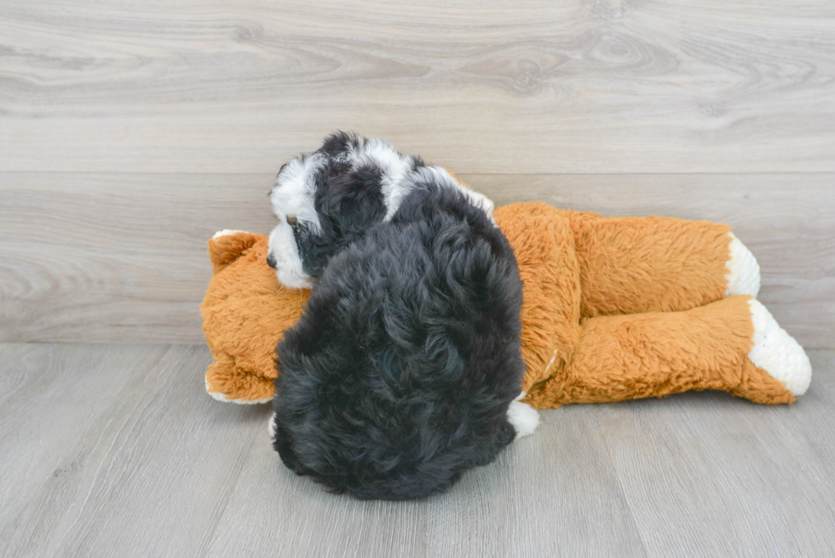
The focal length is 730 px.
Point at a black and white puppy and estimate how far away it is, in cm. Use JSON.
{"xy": [393, 325], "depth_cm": 45.8}
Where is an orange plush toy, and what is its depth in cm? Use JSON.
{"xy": [572, 313], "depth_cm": 57.3}
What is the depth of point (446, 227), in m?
0.48
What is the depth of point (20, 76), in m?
0.63
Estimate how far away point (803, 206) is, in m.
0.63
